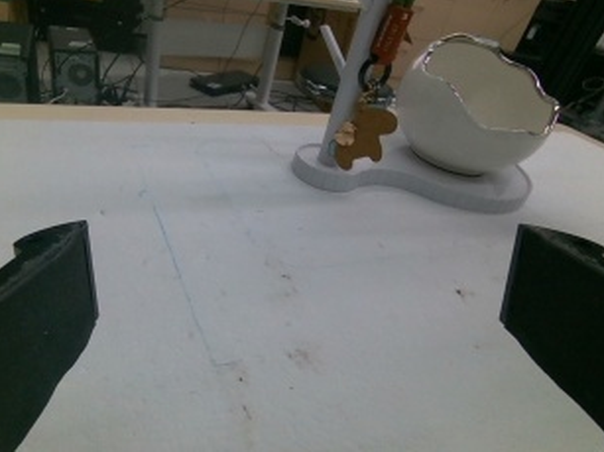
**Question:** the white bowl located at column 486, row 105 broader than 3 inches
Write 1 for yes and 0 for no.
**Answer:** 1

